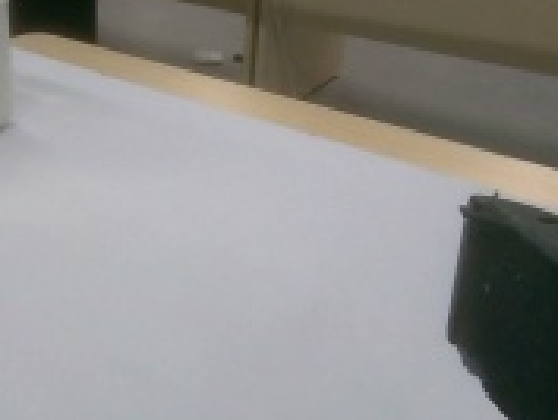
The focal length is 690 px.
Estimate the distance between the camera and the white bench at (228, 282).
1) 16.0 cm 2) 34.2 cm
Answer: 2) 34.2 cm
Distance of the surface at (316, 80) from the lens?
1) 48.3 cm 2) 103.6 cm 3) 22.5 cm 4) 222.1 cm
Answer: 4) 222.1 cm
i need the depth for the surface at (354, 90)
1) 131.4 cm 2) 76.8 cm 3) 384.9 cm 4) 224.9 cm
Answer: 4) 224.9 cm
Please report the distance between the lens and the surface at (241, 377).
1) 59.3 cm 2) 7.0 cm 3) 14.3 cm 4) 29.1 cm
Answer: 4) 29.1 cm
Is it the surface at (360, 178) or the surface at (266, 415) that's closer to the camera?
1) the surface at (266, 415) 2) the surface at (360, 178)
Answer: 1) the surface at (266, 415)
